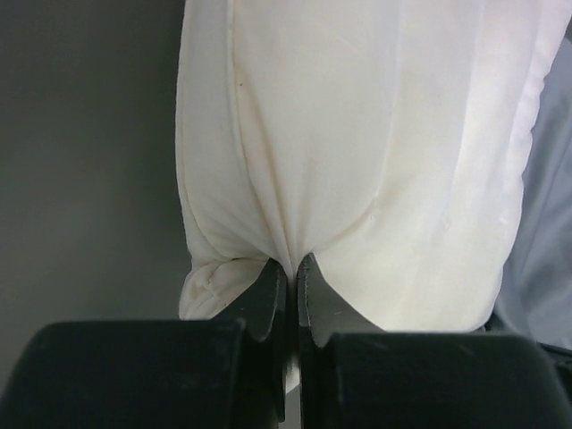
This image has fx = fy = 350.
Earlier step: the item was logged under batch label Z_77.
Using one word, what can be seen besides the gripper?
Fabric
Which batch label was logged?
Z_77
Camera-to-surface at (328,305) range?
8.8 centimetres
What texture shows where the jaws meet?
The material is gathered into creases and folds that converge at the jaws.
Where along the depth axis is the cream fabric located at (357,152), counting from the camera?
17.8 centimetres
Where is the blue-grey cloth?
To the right of the cream cloth
